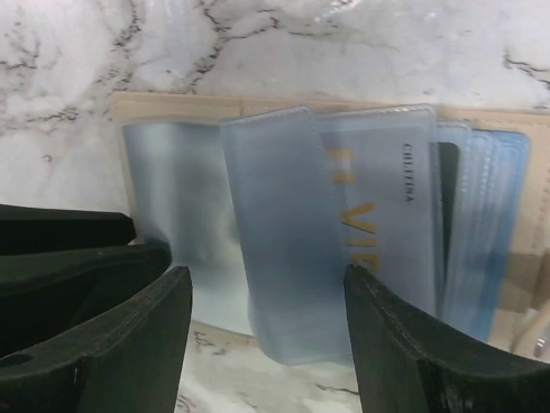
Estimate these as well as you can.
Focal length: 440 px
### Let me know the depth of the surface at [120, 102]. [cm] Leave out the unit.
17.9

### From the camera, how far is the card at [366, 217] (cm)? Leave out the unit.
14.2

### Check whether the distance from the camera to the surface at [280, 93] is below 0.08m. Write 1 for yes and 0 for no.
0

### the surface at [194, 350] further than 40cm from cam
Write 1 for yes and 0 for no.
0

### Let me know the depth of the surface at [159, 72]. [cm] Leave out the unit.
16.8

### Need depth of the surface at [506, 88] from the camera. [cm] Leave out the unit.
12.5

